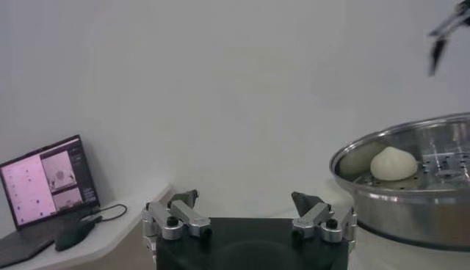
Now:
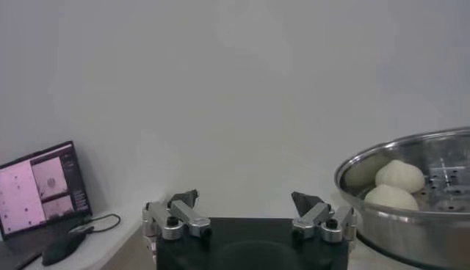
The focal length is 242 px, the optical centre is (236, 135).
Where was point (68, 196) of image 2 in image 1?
[77, 188]
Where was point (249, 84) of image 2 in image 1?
[249, 76]
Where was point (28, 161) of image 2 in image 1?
[37, 156]
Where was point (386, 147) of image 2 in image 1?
[380, 135]
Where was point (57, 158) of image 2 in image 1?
[65, 152]
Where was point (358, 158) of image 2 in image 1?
[353, 146]
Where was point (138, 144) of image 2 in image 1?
[142, 137]
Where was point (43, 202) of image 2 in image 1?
[53, 194]
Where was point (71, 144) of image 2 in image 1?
[78, 139]
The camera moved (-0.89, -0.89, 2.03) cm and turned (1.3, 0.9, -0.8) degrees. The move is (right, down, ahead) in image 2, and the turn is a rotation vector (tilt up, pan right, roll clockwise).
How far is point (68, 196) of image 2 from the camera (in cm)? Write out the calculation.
In image 1: (77, 188)
Lens distortion: small
Corrected for the turn = (77, 188) rotated by (-1.3, -0.9, 0.8) degrees = (70, 192)
Parallax in y = 192 - 196 = -4 px, too small to triangulate
Depth ~ 78.2 cm
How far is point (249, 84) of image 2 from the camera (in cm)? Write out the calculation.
In image 1: (249, 76)
Lens distortion: small
Corrected for the turn = (249, 76) rotated by (-1.3, -0.9, 0.8) degrees = (246, 82)
Parallax in x = 246 - 249 = -3 px, too small to triangulate
Depth ~ 70.3 cm
